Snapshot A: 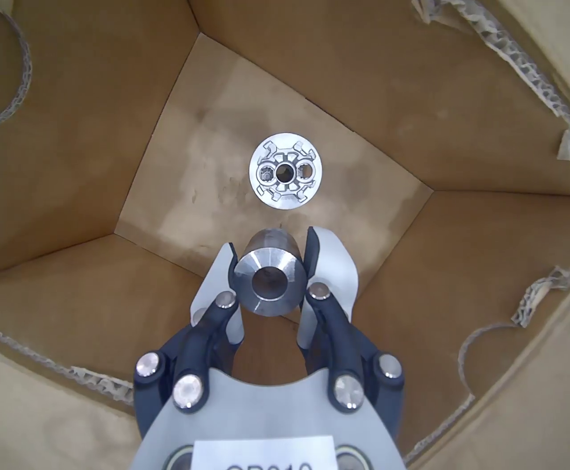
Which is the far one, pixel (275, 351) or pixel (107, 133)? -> pixel (275, 351)
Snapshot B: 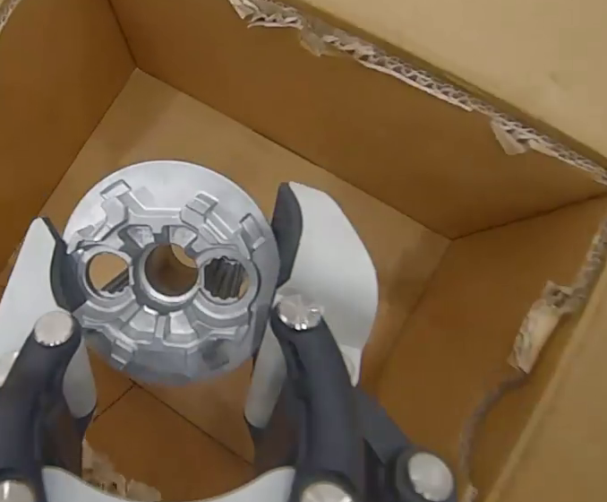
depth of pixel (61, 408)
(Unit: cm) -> about 7.8 cm
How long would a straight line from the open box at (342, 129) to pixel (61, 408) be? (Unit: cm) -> about 23.5 cm
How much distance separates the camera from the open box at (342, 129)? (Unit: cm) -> about 27.7 cm
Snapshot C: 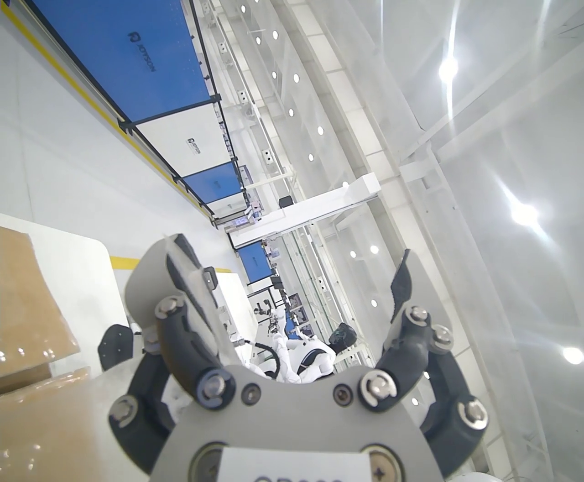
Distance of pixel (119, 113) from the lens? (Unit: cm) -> about 217.7 cm
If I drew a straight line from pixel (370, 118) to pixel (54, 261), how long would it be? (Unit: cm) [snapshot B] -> about 19.5 cm
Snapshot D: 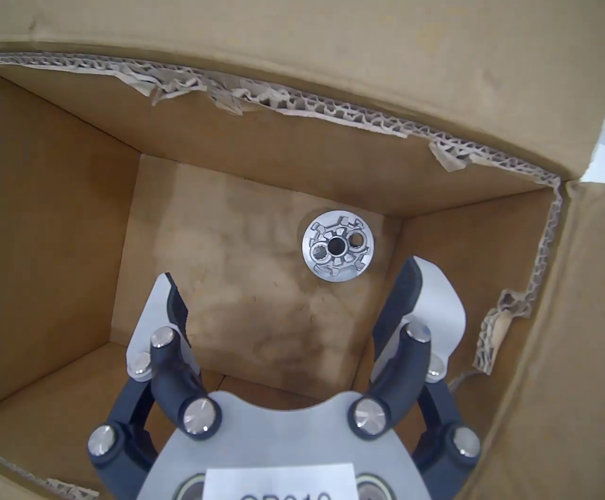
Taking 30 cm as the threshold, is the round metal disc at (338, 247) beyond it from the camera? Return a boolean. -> false
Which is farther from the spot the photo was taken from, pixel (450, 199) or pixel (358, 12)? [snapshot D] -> pixel (450, 199)
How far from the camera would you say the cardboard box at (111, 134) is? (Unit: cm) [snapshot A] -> about 15.4 cm
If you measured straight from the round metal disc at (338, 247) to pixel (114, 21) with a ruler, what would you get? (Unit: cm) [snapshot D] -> about 17.7 cm
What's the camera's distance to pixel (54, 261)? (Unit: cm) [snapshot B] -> about 9.5 cm
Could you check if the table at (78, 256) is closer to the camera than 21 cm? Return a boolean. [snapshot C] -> false
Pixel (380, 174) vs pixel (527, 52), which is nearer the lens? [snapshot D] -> pixel (527, 52)
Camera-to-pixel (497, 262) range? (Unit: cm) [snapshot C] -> about 419.6 cm
